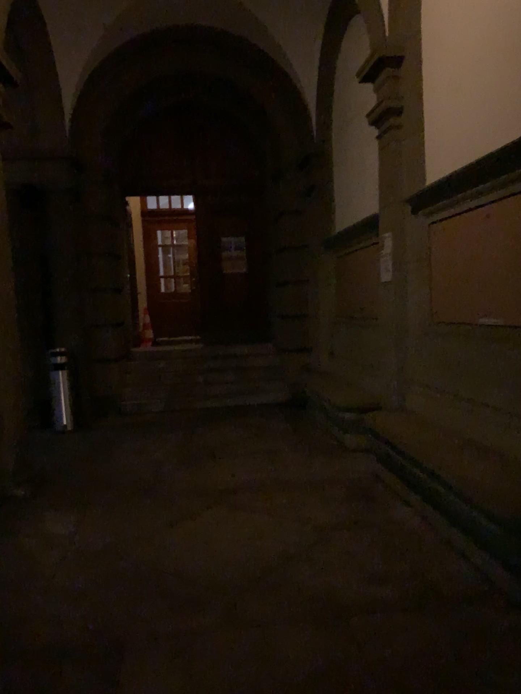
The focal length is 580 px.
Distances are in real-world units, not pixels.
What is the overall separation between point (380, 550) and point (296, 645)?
1022 millimetres

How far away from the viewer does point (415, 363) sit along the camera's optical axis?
4828mm

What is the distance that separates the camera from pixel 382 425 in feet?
13.9

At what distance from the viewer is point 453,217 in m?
4.09

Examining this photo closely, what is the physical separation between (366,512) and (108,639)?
1.92 meters

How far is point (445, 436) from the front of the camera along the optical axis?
3.87 m

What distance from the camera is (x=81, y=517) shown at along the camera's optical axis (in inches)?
159

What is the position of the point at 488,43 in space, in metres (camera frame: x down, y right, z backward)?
(-1.80, 1.39, -3.53)

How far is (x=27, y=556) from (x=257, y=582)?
57.5 inches

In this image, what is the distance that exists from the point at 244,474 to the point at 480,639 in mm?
2625

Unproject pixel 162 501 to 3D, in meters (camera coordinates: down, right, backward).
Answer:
(1.20, -0.72, -4.30)

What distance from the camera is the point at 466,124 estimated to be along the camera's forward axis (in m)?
3.86

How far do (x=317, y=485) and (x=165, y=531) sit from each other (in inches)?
50.5

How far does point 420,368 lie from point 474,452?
1411mm

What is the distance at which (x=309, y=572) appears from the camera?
122 inches

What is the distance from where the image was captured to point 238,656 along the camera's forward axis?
2.39 m

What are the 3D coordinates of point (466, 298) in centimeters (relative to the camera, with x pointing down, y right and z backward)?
(-28, 143, -400)

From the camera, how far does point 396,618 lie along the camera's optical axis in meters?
2.62
